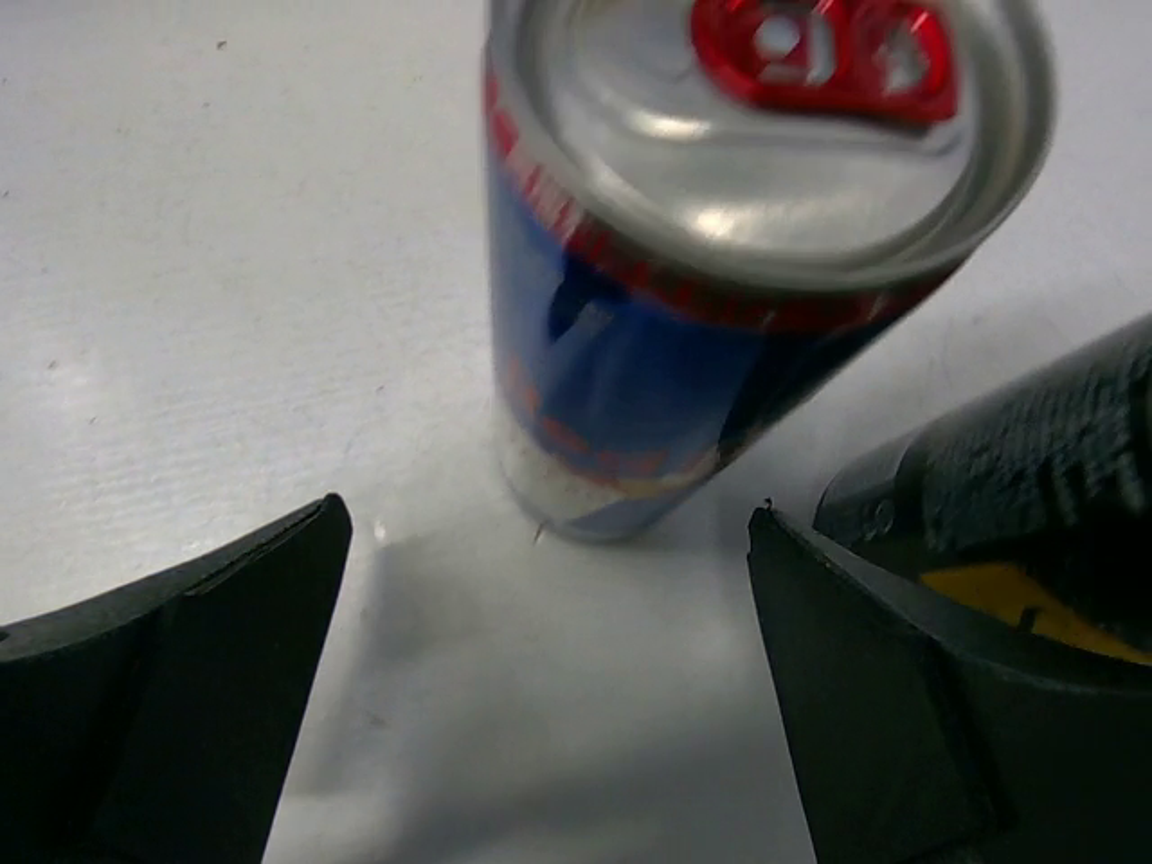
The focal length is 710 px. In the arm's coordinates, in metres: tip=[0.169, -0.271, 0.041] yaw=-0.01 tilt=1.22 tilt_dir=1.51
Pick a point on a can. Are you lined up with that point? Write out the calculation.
Can: at (733, 184)
Spot straight below the gripper: (545, 520)
Gap right in the image ~ 0.006 m
Gap up in the image ~ 0.007 m
Image right, in the arm's axes = (cos(yaw), sin(yaw)) = (cos(-0.01), sin(-0.01)) = (1.000, -0.010)
Image up, in the arm's axes = (-sin(yaw), cos(yaw)) = (0.010, 1.000)
Move = gap right * image right + gap up * image up = 0.006 * (1.000, -0.010) + 0.007 * (0.010, 1.000) = (0.006, 0.007) m
Target = tip + move = (0.169, -0.271) + (0.006, 0.007) = (0.175, -0.264) m
Length of the move = sqrt(0.006**2 + 0.007**2) = 0.009 m
Lined up (within 0.02 m)? 0.009 < 0.02, so yes
